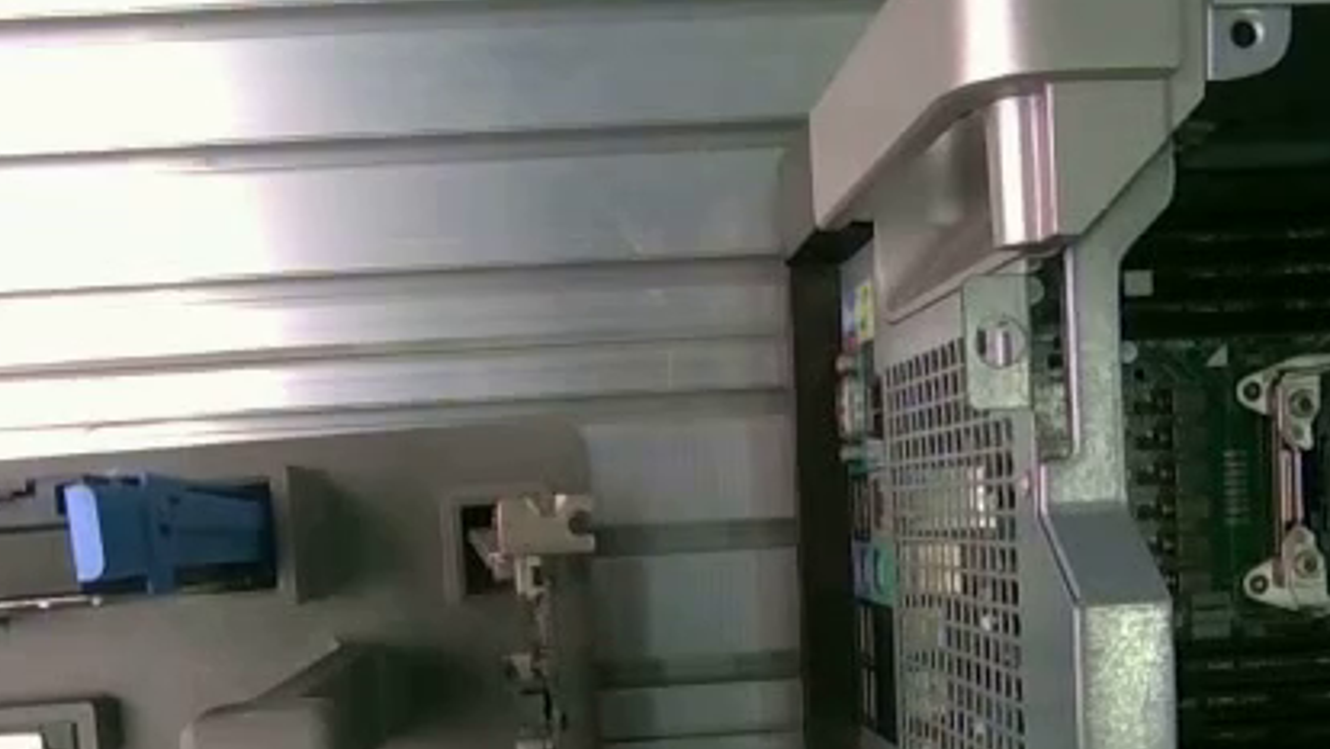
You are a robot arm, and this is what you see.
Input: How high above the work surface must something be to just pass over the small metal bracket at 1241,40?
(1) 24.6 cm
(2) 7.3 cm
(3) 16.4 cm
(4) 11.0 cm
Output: 3
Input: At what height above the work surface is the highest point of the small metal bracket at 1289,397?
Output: 2.2 cm
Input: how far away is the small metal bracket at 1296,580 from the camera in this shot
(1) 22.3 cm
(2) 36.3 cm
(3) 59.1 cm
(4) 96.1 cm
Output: 2
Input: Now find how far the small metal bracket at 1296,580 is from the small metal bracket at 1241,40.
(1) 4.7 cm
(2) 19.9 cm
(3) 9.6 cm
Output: 2
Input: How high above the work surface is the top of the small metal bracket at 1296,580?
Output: 2.1 cm
